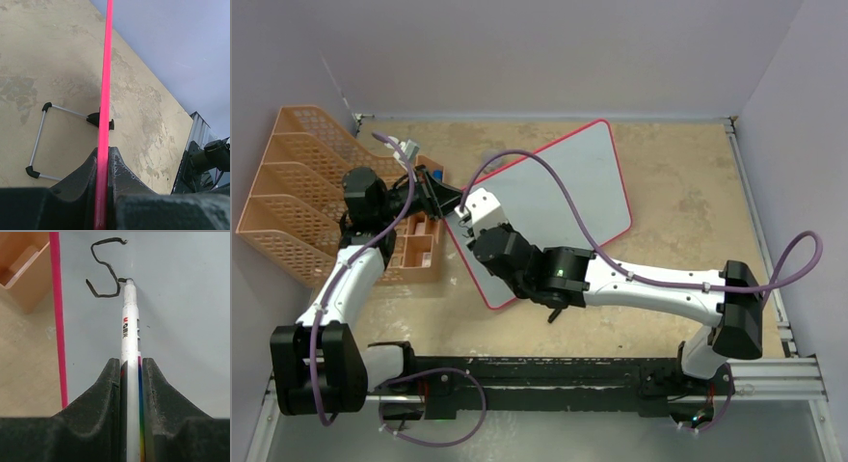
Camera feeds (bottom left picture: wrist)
**Question:** From where this photo was taken, how far away is the point at x=119, y=396? Round it. Spell it out.
**Answer:** ten centimetres

**Question:** Estimate the distance from the camera to the marker at x=130, y=328. Round it. Spell it out.
**Answer:** sixteen centimetres

**Question:** The point at x=26, y=403 — depth? Round it. Spell it out.
**Answer:** thirty-seven centimetres

**Question:** What's the as-the-crow-flies distance from the marker at x=130, y=328 to the point at x=8, y=299? Round it. Spell it out.
**Answer:** twenty-five centimetres

**Question:** in the picture how much farther away the point at x=4, y=305 is than the point at x=153, y=345
Round it. Spell it out.
**Answer:** fifteen centimetres

**Question:** Please tell me the depth of the point at x=85, y=326 as seen from the camera. Round it. Spell it out.
**Answer:** twenty-three centimetres

